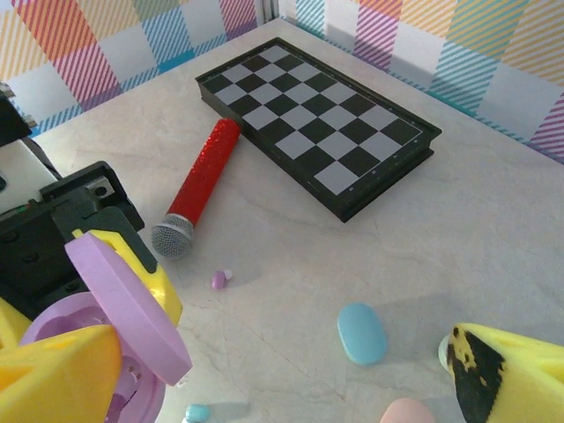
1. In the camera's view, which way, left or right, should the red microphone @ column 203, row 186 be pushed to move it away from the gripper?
Left.
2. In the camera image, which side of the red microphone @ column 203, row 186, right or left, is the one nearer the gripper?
Right.
